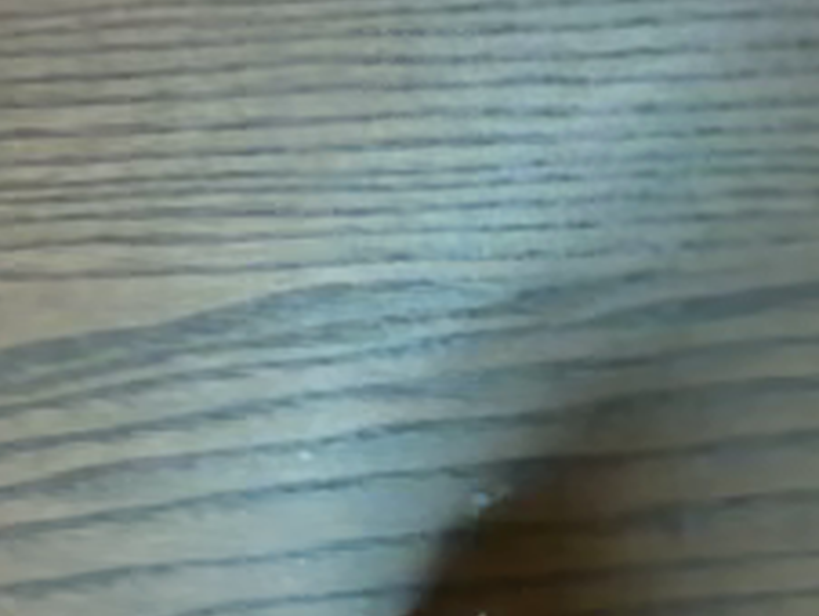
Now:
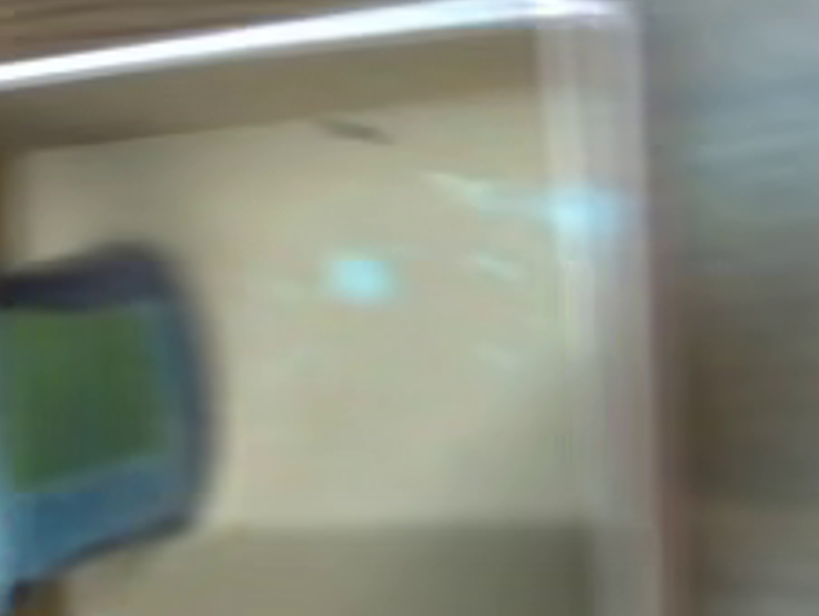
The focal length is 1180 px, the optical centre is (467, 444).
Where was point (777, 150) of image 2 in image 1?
out of view
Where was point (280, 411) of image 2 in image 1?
out of view
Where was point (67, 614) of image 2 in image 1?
out of view
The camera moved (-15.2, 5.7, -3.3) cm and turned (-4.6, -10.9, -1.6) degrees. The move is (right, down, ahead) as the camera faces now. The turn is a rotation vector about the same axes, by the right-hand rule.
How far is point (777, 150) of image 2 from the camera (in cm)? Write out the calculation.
Match in image 1: out of view, so can't triangulate
Depth by eye: about 28.2 cm
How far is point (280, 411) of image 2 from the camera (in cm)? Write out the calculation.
Match in image 1: out of view, so can't triangulate
Depth by eye: about 32.5 cm
